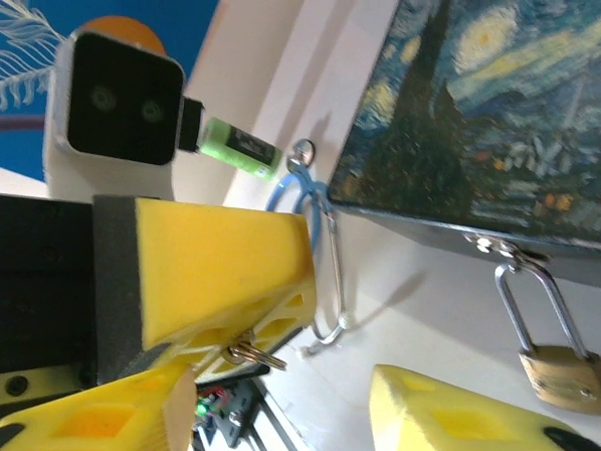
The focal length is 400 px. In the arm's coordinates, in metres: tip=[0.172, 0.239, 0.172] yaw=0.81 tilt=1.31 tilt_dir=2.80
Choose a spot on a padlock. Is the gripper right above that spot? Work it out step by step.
Padlock: pixel (564, 374)
Spot straight below the gripper: (282, 383)
Gap right in the image ≈ 0.004 m
Gap up in the image ≈ 0.025 m
Image right, in the arm's axes = (cos(yaw), sin(yaw)) = (cos(0.81), sin(0.81)) = (0.689, 0.724)
Image up, in the arm's axes = (-sin(yaw), cos(yaw)) = (-0.724, 0.689)
Move = gap right × image right + gap up × image up = 0.004 × (0.689, 0.724) + 0.025 × (-0.724, 0.689) = (-0.015, 0.020) m
Target = tip + move = (0.172, 0.239) + (-0.015, 0.020) = (0.157, 0.259) m
Length of the move = √((-0.015)² + 0.020²) = 0.025 m
Lined up (within 0.02 m)? 0.025 ≥ 0.02, so no
